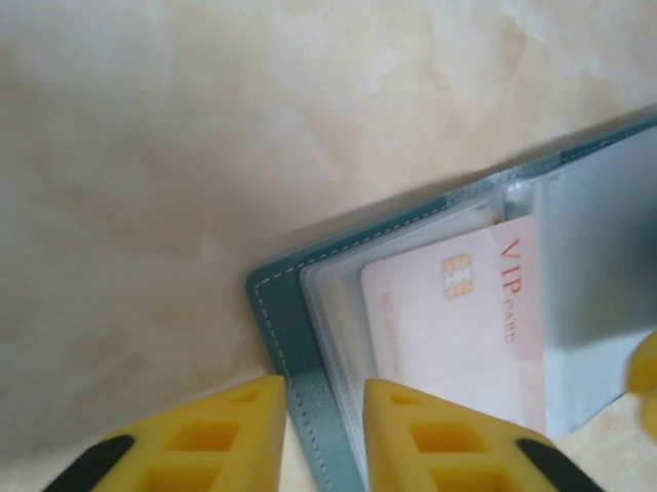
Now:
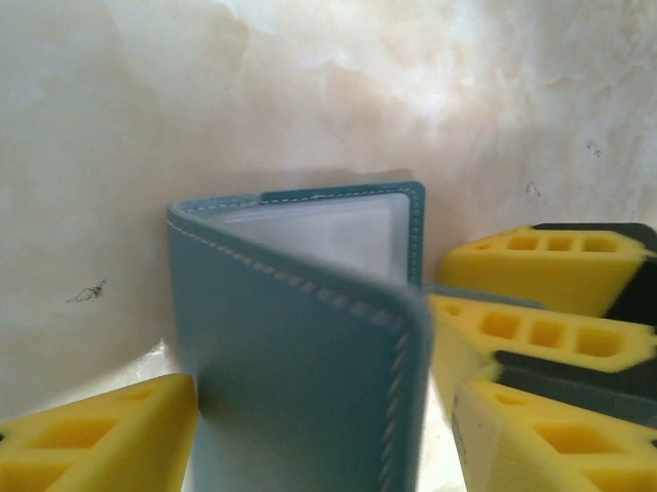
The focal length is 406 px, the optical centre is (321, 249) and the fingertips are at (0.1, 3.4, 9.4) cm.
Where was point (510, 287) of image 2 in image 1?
out of view
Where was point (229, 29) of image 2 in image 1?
[512, 37]
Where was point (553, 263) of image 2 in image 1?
out of view
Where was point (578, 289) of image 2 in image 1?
out of view
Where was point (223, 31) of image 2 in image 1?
[507, 39]
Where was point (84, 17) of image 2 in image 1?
[416, 26]
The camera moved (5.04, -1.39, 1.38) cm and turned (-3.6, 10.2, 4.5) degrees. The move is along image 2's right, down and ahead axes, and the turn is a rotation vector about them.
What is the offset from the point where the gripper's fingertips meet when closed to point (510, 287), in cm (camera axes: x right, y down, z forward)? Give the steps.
Match in image 1: out of view, so can't triangulate
Depth ~ 14.8 cm
Right of the camera = (x - centre x) * depth / focal length = (510 - 321) * 14.8 / 406 = 6.9 cm
Down from the camera = (y - centre y) * depth / focal length = (287 - 249) * 14.8 / 406 = 1.4 cm
Offset = (right, down, depth) - fingertips = (6.9, 1.4, 14.8) - (0.1, 3.4, 9.4) = (6.8, -2.0, 5.4) cm
Would closing now pinch that exact spot? no
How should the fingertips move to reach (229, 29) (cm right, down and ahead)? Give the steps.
Match in image 1: (512, 37)
Lens distortion: small
Corrected for the turn = (512, 37) rotated by (3.6, -10.2, -4.5) degrees = (418, 6)
Parallax in x = 418 - 229 = 189 px
Pixels from centre = 418 - 321 = 97 px
Depth = (focal length * move right - pixels from centre * move ahead) / parallax = (406 * 5.04 - 97 * 1.38) / 189 = (2046.24 - 133.86) / 189 = 1912.38 / 189 = 10.1 cm
Right of the camera = (x - centre x) * depth / focal length = (229 - 321) * 10.1 / 406 = -2.3 cm
Down from the camera = (y - centre y) * depth / focal length = (29 - 249) * 10.1 / 406 = -5.5 cm
Offset = (right, down, depth) - fingertips = (-2.3, -5.5, 10.1) - (0.1, 3.4, 9.4) = (-2.4, -8.9, 0.7) cm
Would closing now pinch that exact spot? no
